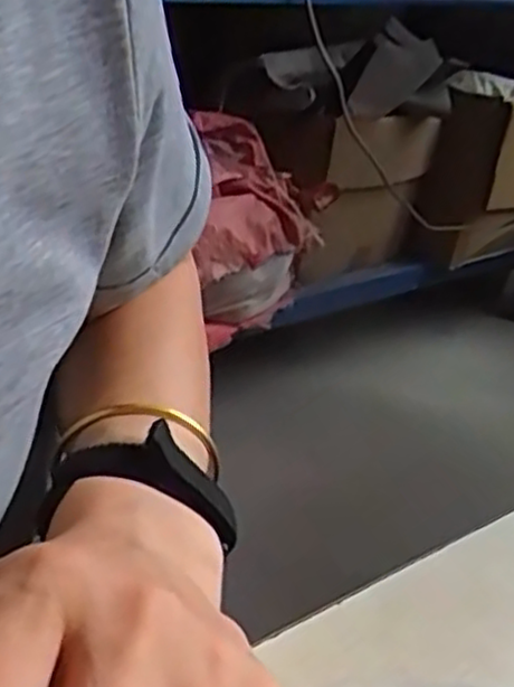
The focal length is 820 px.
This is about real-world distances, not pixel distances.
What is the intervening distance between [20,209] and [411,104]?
1.45 m

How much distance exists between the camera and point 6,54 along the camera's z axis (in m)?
0.19

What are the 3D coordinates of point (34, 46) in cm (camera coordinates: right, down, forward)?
(-5.4, -7.2, 19.6)

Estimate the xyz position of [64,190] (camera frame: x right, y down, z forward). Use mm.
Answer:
(-52, -41, 216)

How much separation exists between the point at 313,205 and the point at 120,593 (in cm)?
129.9

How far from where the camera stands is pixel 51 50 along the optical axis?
0.20 meters

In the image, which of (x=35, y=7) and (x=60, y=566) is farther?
(x=35, y=7)

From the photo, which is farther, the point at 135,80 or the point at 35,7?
the point at 135,80

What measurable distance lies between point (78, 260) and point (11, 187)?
0.04 m

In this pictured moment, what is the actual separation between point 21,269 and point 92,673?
110mm

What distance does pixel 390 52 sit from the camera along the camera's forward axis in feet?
4.46

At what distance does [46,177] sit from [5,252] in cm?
2.3

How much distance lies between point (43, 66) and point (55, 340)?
0.07 metres

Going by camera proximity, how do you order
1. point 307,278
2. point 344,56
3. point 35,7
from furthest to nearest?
point 307,278, point 344,56, point 35,7

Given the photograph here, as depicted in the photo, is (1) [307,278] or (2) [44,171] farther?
(1) [307,278]

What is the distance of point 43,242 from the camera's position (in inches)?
8.60

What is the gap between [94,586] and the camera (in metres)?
0.16

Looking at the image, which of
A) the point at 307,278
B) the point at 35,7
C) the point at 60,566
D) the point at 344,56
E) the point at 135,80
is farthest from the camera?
the point at 307,278

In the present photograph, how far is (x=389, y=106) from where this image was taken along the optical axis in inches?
53.42

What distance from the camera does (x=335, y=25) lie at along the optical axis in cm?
140.2

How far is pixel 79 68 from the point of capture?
21.0cm

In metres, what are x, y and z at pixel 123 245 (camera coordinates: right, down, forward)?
(-0.043, -0.031, 0.261)

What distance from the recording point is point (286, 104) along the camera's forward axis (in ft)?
4.64
